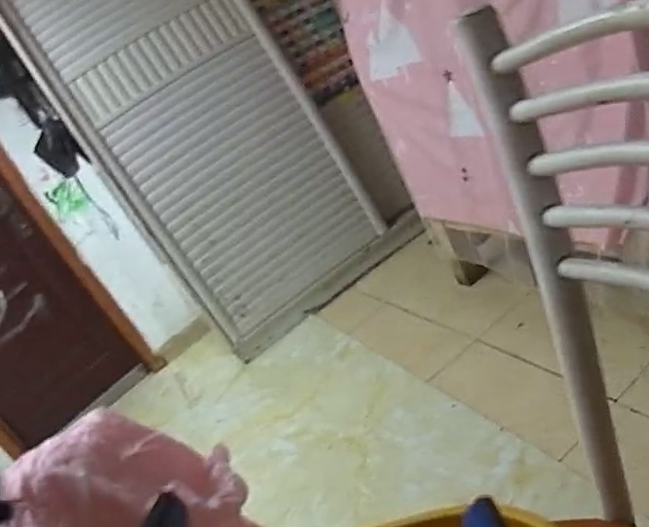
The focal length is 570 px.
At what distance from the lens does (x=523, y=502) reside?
0.968 m

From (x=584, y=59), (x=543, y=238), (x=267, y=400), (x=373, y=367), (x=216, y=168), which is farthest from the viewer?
(x=216, y=168)

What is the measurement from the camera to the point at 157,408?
222.3 cm

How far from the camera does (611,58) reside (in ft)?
2.933

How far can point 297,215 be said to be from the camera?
2135 millimetres

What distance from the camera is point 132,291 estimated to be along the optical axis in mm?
2529

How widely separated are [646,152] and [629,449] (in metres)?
0.906

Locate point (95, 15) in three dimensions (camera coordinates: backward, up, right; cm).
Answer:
(-174.5, 90.3, -78.0)

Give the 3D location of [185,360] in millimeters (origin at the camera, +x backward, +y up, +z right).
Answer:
(-2481, -426, -626)

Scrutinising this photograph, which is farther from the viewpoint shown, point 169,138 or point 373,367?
point 169,138

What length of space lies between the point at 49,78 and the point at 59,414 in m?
1.597

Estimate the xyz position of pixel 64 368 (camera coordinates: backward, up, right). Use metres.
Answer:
(-2.460, -0.459, -1.231)

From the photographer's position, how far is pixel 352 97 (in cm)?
219.1

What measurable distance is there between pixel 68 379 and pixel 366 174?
1652 mm

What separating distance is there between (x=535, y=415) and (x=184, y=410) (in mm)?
1377

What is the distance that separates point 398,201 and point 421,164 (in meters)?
0.775

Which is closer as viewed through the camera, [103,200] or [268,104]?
[268,104]

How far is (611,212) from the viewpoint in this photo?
0.293 meters

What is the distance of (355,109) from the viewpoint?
2.201 m

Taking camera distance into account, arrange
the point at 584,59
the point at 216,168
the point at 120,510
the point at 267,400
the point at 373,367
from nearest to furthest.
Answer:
the point at 120,510
the point at 584,59
the point at 373,367
the point at 267,400
the point at 216,168

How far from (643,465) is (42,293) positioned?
2.419m

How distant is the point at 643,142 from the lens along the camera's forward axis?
24.8 cm
